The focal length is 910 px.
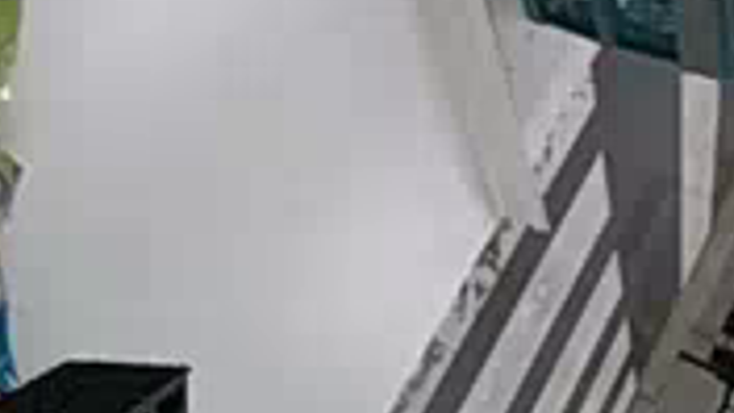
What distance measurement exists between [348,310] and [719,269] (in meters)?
6.648

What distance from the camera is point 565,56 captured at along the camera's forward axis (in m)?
0.781

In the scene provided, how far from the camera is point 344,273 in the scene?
1.929 ft

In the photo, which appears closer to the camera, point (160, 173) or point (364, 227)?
point (160, 173)

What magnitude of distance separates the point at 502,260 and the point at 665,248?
2.698m

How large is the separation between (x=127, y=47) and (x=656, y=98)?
389.7cm

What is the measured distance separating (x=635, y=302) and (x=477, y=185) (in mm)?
4796

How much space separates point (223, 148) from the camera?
45.0cm

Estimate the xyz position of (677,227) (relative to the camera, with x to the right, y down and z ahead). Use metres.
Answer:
(1.967, 0.138, 5.536)

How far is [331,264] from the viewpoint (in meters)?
0.573

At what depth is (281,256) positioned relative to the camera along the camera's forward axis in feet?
1.719

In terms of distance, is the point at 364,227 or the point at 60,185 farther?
the point at 364,227

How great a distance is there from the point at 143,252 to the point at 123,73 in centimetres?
9.0

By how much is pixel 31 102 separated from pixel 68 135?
23 mm

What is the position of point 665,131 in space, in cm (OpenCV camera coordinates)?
(149.3, -37.2, 435.8)

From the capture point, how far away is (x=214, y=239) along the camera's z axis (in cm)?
47.1

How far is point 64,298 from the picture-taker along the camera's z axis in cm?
40.6

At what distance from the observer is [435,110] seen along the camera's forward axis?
0.606 meters

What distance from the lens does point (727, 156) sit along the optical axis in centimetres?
631.1

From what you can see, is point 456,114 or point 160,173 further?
point 456,114

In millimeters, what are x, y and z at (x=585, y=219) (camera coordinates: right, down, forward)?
(926, 54, 3741)
